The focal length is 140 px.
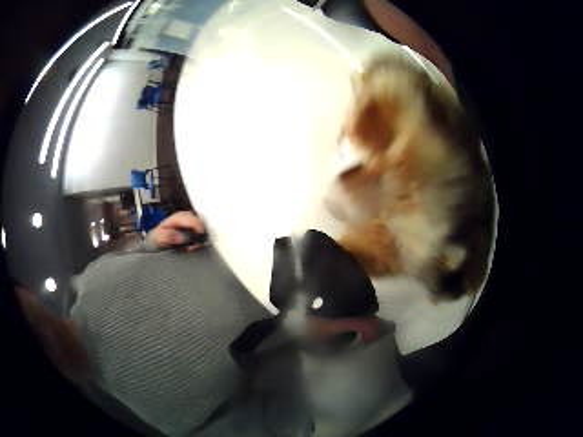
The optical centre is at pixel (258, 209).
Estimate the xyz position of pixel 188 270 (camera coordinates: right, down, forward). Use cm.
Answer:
(-13.7, 12.0, 24.4)

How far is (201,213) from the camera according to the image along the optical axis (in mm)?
272

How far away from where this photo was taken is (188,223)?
27.1cm

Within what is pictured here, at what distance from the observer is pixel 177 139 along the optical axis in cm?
30.6

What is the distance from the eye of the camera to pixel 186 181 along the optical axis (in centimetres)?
29.7

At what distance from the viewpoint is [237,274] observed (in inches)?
8.78

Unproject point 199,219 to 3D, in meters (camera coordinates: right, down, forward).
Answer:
(-0.119, 0.021, 0.270)

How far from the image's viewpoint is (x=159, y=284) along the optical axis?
205 millimetres

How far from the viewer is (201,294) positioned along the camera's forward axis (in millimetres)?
208

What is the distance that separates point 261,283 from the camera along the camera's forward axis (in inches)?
7.78

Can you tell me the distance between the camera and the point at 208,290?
0.713ft
